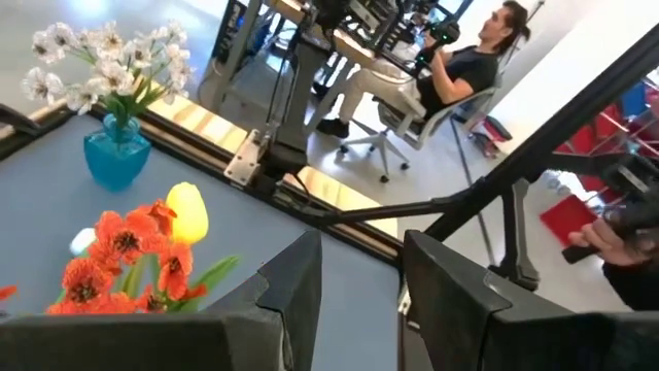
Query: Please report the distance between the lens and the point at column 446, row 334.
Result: Its depth is about 3 inches.
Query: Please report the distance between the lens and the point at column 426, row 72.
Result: Its depth is about 80 inches.
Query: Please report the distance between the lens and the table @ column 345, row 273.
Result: Its depth is about 27 inches.
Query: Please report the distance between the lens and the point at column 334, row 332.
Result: Its depth is about 23 inches.
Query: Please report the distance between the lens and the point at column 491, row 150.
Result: Its depth is about 177 inches.
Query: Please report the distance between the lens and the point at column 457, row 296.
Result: Its depth is about 3 inches.
